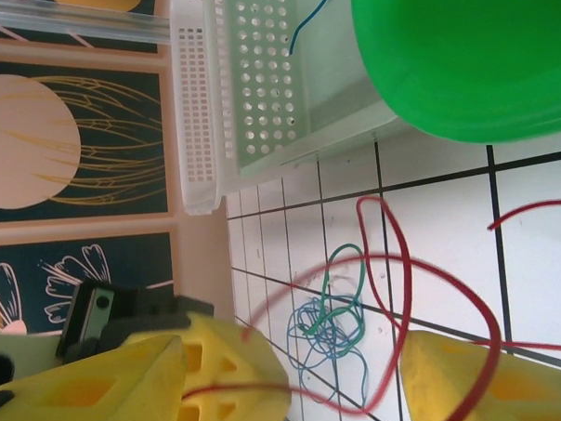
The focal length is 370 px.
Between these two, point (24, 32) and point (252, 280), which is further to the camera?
point (24, 32)

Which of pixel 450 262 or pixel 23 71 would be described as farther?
pixel 23 71

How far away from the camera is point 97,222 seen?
0.750m

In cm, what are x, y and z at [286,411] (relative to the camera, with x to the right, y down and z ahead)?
(0.2, 6.4, 11.5)

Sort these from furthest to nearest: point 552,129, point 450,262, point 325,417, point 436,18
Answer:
point 325,417 > point 450,262 > point 436,18 > point 552,129

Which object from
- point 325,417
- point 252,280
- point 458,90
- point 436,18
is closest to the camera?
point 458,90

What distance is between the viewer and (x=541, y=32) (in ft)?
0.487

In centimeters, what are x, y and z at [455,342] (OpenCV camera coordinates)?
(3.9, 3.0, 8.1)

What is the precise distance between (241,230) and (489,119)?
0.591 m

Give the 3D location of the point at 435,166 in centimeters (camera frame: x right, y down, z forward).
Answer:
(10.2, -2.9, 24.1)

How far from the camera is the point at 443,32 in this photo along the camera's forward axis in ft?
0.450

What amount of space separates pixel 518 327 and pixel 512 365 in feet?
0.503

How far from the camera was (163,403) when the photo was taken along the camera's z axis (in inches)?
3.11

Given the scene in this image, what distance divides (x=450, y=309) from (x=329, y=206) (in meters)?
0.164

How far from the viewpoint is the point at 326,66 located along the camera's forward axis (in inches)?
13.96

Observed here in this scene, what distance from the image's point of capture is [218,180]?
0.359 meters

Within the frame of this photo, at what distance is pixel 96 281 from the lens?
6.77 inches

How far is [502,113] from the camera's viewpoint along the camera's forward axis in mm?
95

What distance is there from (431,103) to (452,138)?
0.014 metres

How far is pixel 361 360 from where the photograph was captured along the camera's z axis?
336 millimetres

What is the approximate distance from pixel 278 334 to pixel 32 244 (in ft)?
1.698

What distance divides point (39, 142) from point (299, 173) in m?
0.581

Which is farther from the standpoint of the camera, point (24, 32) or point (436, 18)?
point (24, 32)
